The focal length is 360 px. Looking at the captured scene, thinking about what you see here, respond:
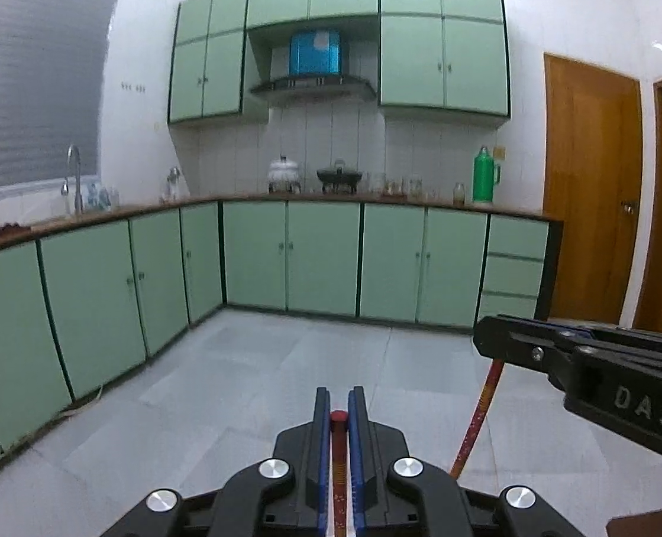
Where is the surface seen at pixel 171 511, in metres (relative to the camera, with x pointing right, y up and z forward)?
(-0.033, -0.049, 0.057)

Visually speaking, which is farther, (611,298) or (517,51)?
(611,298)

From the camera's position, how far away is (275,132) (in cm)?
263.1

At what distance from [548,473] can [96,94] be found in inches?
114.19

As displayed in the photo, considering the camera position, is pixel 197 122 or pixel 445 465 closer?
pixel 445 465

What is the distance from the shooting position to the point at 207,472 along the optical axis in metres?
0.993

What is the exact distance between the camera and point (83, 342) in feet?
4.089

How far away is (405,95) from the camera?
1960mm

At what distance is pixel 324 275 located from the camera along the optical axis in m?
2.248

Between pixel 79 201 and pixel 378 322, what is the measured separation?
193.2cm

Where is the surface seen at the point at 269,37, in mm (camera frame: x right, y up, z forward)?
(-450, 1705, 2241)

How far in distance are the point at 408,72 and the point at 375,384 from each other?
69.43 inches

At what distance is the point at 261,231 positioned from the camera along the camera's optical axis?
228.6cm

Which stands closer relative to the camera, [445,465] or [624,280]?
[445,465]

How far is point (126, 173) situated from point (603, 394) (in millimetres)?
2535

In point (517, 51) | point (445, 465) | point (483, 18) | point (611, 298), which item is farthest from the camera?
point (611, 298)

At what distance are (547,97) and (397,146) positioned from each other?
120.9 centimetres

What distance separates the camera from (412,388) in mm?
1547

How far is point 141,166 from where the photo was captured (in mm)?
2187

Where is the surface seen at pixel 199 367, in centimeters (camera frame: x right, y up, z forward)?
(-65.5, -48.2, 166.8)

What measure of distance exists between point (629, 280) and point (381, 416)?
2.416 m

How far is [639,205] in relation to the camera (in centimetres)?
203.8

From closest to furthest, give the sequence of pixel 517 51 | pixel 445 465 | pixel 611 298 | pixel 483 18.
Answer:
1. pixel 445 465
2. pixel 483 18
3. pixel 517 51
4. pixel 611 298
